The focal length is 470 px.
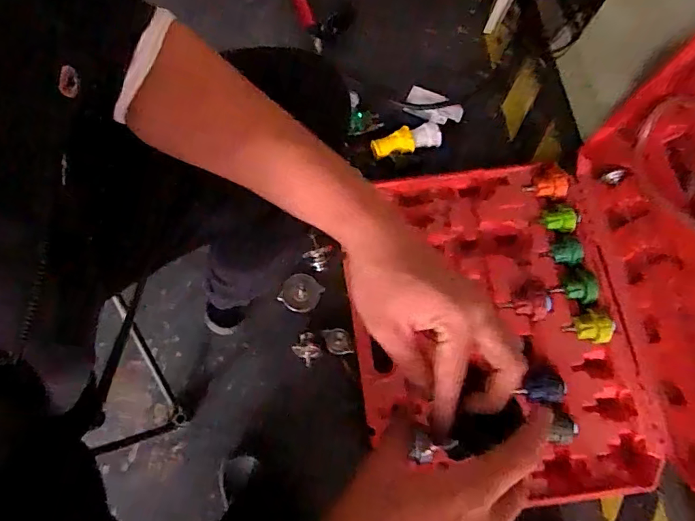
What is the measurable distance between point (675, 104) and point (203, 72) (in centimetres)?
68.4

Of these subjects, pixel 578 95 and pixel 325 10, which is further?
pixel 325 10

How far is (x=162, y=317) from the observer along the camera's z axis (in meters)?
0.820

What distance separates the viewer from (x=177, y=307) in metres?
0.825

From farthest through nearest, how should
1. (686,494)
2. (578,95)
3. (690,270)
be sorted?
(578,95) > (686,494) > (690,270)

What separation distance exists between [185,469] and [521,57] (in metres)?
1.046

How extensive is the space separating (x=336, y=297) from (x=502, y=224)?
0.340 meters

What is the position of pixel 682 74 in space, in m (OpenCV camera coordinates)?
(0.459, -0.258, 0.689)

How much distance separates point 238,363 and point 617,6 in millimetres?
924

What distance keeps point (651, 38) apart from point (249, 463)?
38.98 inches

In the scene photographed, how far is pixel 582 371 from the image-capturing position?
823mm

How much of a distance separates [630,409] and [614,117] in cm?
48.0

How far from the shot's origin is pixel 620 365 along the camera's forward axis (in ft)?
2.705

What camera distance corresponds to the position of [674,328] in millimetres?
774

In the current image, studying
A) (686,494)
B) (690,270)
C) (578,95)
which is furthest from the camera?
(578,95)

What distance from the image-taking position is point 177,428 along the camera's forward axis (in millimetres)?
751

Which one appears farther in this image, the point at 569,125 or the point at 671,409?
the point at 569,125

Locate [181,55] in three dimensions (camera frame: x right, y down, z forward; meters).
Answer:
(-0.123, -0.150, 0.333)

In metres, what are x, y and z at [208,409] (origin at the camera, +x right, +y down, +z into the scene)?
(-0.237, 0.251, 0.769)

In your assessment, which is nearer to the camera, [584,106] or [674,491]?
[674,491]

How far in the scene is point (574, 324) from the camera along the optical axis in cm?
83.1

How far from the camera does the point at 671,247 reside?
76.5cm

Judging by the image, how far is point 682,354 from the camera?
2.499 feet
